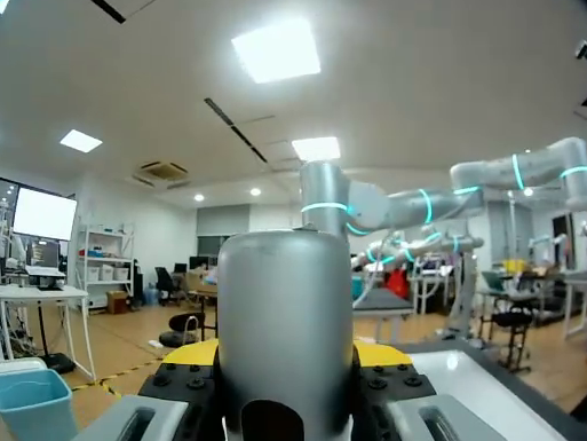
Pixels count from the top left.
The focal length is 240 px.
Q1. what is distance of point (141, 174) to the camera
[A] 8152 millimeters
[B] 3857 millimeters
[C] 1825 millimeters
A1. B

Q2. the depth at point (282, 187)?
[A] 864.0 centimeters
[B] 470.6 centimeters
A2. B

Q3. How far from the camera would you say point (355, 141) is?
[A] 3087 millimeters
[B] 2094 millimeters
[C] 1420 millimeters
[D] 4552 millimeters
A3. A

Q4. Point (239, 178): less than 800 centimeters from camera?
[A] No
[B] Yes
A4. B

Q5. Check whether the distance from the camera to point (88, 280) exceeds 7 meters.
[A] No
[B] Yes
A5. A

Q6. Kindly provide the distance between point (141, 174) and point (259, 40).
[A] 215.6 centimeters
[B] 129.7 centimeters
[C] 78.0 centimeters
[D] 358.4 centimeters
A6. D

